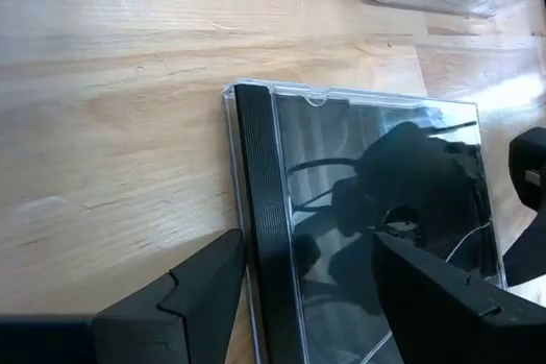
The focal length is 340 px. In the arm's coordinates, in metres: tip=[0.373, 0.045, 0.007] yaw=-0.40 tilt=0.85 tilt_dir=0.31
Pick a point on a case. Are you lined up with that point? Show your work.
Case: at (358, 163)
Where the gripper would land if lowered straight down: (300, 249)
Error right in the picture: about 0.030 m
Error up in the picture: about 0.034 m
Picture right, in the arm's axes = (cos(yaw), sin(yaw)) = (cos(-0.40), sin(-0.40)) = (0.921, -0.389)
Picture up, in the arm's axes = (-sin(yaw), cos(yaw)) = (0.389, 0.921)
Move = error right * picture right + error up * picture up = 0.030 * (0.921, -0.389) + 0.034 * (0.389, 0.921) = (0.041, 0.020) m
Target = tip + move = (0.373, 0.045) + (0.041, 0.020) = (0.414, 0.065) m
Length of the move = sqrt(0.041^2 + 0.020^2) = 0.046 m
Lined up (within 0.02 m)? 0.046 >= 0.02, so no
